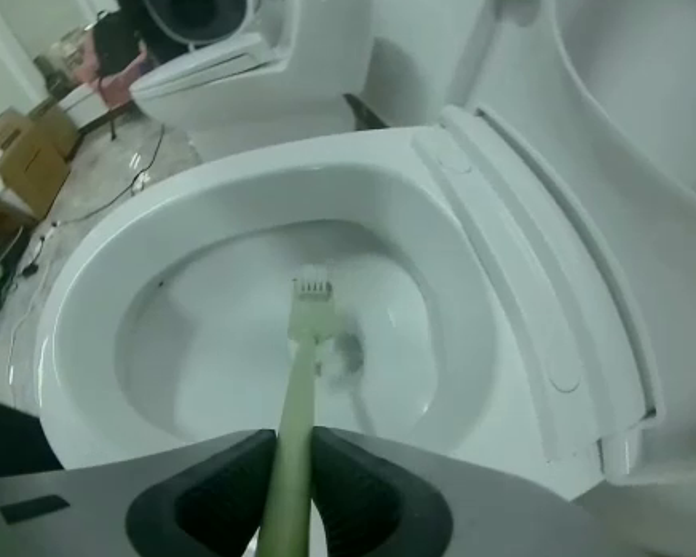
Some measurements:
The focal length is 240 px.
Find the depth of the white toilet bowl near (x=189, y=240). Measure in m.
0.241 meters

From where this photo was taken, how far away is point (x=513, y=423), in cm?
12.9 centimeters

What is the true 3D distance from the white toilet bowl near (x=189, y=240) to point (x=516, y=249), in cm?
32.0 centimeters

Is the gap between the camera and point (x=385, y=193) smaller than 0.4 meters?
Yes

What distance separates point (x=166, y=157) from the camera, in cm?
95.8 centimeters

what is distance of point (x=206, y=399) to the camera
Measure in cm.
25.8 centimeters

